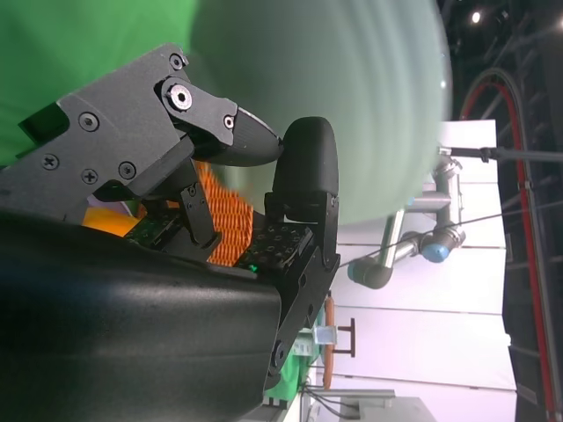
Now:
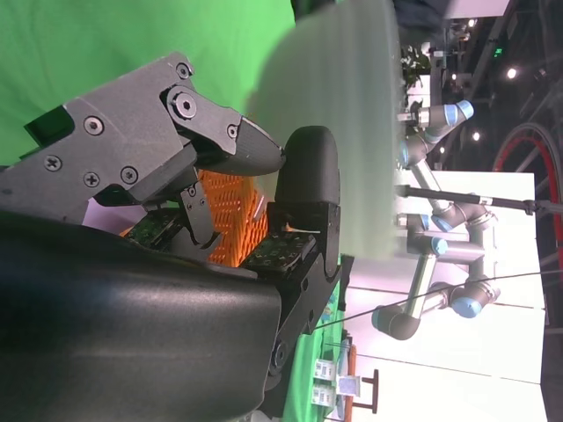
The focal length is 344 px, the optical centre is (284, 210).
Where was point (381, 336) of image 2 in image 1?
[356, 286]
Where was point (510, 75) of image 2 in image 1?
[475, 19]
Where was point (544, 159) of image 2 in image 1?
[508, 104]
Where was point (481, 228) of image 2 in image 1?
[447, 176]
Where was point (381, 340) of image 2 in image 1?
[356, 290]
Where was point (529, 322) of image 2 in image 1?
[491, 260]
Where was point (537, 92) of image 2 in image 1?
[500, 36]
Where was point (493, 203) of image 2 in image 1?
[453, 153]
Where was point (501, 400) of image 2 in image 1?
[467, 332]
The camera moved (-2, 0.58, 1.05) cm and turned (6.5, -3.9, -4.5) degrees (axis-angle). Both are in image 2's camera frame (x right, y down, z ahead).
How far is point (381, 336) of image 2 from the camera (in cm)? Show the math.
Same point in image 1: (356, 286)
Lens distortion: small
With the camera's turn undone = (356, 286) rotated by (-6.5, 3.9, 4.5) degrees = (376, 337)
Shift in x = 376 - 381 = -5 px, too small to triangulate
Estimated depth ≈ 192.2 cm
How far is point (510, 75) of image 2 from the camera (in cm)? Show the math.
Same point in image 1: (475, 19)
Lens distortion: small
With the camera's turn undone = (475, 19) rotated by (-6.5, 3.9, 4.5) degrees = (509, 76)
Shift in x = 509 - 510 = -1 px, too small to triangulate
Estimated depth ≈ 488.5 cm
